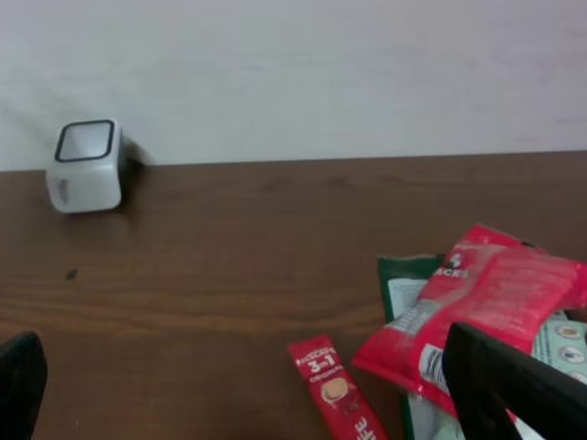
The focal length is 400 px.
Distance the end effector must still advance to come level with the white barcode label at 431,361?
Estimated 10.3 cm.
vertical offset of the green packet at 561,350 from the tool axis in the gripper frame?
The up/down offset of the green packet at 561,350 from the tool axis, in the end effector's frame, is 10.0 cm down.
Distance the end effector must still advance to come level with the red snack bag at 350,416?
Estimated 9.8 cm.
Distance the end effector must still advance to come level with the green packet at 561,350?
Estimated 11.3 cm.
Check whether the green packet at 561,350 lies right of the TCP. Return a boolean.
True
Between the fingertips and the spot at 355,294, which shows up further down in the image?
In the image, the fingertips appear further down.
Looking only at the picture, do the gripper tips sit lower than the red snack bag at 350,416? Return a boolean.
False.
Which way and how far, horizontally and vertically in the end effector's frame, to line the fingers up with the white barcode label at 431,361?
It's 11.3 cm right and 10.0 cm down in the gripper's frame.
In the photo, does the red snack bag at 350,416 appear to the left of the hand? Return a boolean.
False
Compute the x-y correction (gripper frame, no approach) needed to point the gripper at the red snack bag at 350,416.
Aligning the claw with the red snack bag at 350,416 in gripper coordinates takes 6.9 cm right and 14.0 cm down.
